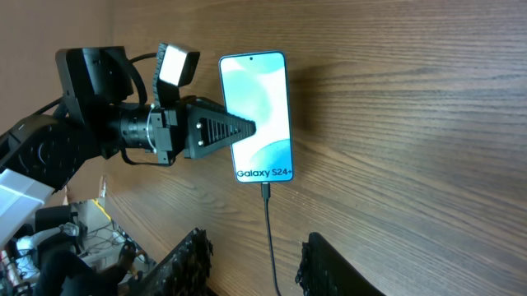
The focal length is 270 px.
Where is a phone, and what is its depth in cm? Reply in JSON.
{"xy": [253, 72], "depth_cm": 29.8}
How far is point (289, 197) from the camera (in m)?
0.430
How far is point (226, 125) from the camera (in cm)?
31.0
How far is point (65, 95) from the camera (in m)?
0.295
